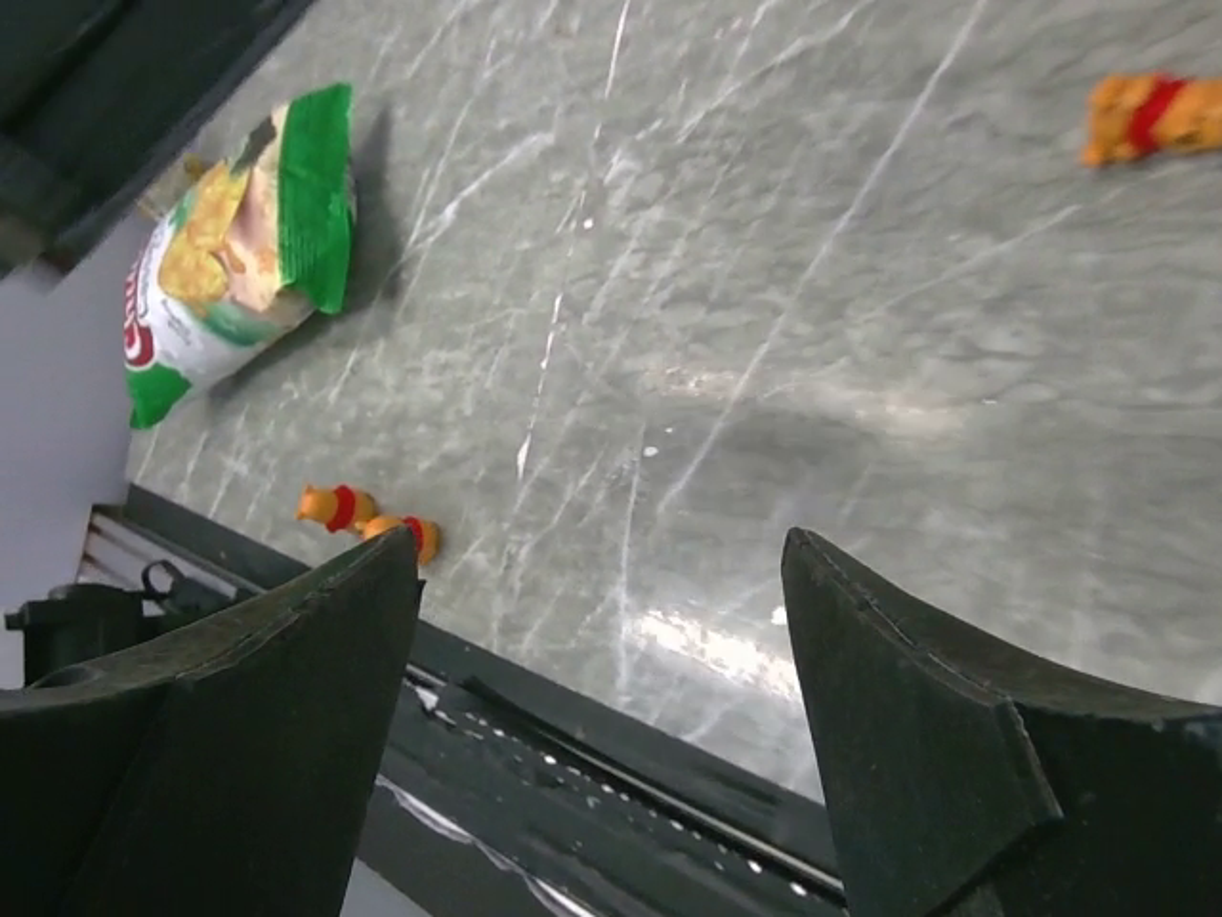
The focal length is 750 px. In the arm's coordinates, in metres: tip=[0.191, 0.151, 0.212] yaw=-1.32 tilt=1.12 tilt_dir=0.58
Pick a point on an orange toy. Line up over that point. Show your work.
Orange toy: at (1138, 113)
Going straight down, the gripper lands at: (894, 556)
Gap right in the image ≈ 0.100 m
Gap up in the image ≈ 0.158 m
Image right, in the arm's axes = (cos(yaw), sin(yaw)) = (cos(-1.32), sin(-1.32)) = (0.248, -0.969)
Image up, in the arm's axes = (-sin(yaw), cos(yaw)) = (0.969, 0.248)
Move = gap right × image right + gap up × image up = 0.100 × (0.248, -0.969) + 0.158 × (0.969, 0.248) = (0.178, -0.058) m
Goal = tip + move = (0.191, 0.151) + (0.178, -0.058) = (0.369, 0.093) m
Length of the move = √(0.178² + (-0.058)²) = 0.187 m
Lined up before the move (within 0.02 m)? 0.187 ≥ 0.02, so no
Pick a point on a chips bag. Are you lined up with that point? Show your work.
Chips bag: at (249, 256)
Going straight down, the gripper lands at: (894, 556)
Gap right in the image ≈ -0.373 m
Gap up in the image ≈ 0.193 m
Image right, in the arm's axes = (cos(yaw), sin(yaw)) = (cos(-1.32), sin(-1.32)) = (0.248, -0.969)
Image up, in the arm's axes = (-sin(yaw), cos(yaw)) = (0.969, 0.248)
Move = gap right × image right + gap up × image up = -0.373 × (0.248, -0.969) + 0.193 × (0.969, 0.248) = (0.095, 0.409) m
Goal = tip + move = (0.191, 0.151) + (0.095, 0.409) = (0.286, 0.560) m
Length of the move = √(0.095² + 0.409²) = 0.420 m
Lined up (within 0.02 m)? 0.420 ≥ 0.02, so no
